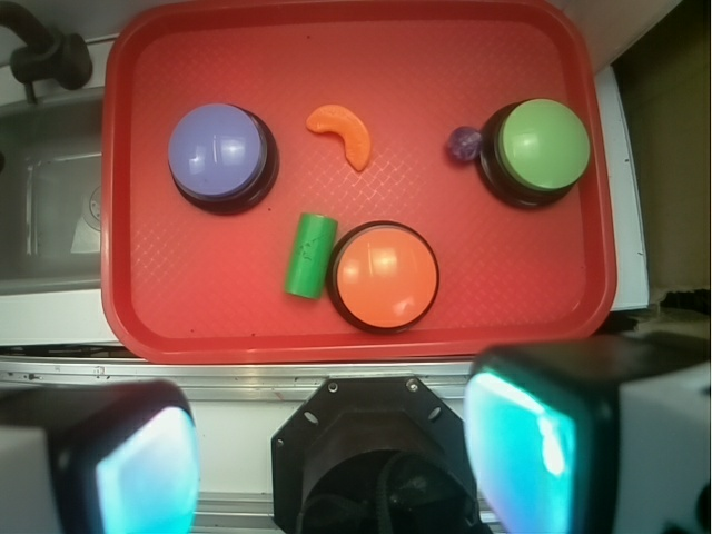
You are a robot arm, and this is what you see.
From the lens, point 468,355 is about 11 inches away.
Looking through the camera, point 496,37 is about 12 inches away.
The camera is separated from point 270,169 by 11 inches.
